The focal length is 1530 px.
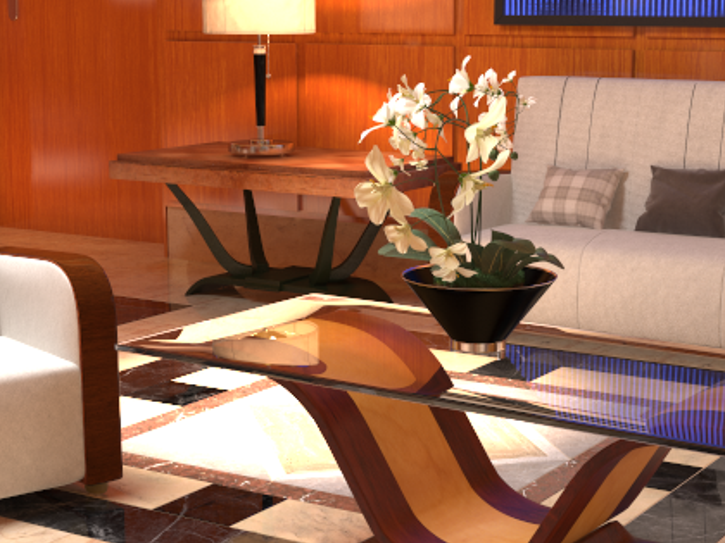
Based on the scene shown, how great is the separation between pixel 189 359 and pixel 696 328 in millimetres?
2467

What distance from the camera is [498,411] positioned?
280 cm

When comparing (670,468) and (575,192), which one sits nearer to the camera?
(670,468)

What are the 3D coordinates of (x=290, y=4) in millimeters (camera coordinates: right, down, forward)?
(-278, -1041, 6006)

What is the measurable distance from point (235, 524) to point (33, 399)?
572 millimetres

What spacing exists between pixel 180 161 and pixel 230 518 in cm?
272

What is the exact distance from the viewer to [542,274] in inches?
132

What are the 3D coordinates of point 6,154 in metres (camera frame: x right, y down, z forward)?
(-1.94, -0.64, 8.40)

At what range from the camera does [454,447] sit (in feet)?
11.4

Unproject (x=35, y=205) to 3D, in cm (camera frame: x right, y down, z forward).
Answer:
(-177, -35, 834)

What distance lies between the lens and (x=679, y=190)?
18.1 feet

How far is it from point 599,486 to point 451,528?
43 cm

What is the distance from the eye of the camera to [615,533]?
129 inches

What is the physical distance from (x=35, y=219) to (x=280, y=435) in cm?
431

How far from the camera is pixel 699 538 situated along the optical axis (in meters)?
3.52

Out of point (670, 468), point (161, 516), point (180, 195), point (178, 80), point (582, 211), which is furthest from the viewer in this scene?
point (178, 80)

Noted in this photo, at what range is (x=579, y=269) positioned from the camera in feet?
17.7

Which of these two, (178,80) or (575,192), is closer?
(575,192)

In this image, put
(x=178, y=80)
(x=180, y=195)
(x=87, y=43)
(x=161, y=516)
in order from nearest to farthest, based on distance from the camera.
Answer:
(x=161, y=516)
(x=180, y=195)
(x=178, y=80)
(x=87, y=43)

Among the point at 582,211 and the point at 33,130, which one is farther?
the point at 33,130

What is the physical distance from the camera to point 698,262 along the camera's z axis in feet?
17.0

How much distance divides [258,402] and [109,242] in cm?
339

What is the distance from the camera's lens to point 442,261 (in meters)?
2.91
